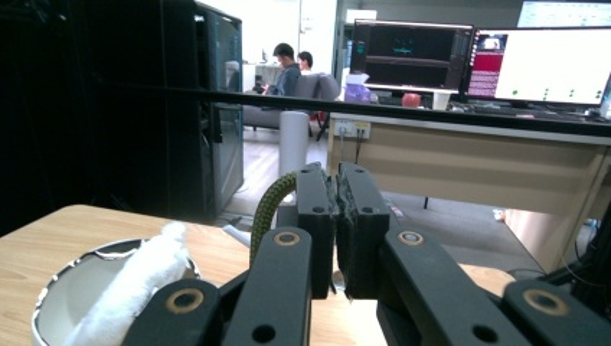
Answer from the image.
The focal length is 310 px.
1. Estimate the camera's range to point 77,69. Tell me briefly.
It's about 1.24 m away.
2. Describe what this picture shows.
A black robot gripper reaches over a wooden table with a white fluffy item resting in a bowl-like container, in an office with computer monitors on a desk and people sitting in the background.
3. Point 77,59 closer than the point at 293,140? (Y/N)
N.
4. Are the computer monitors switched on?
Yes, they are on.
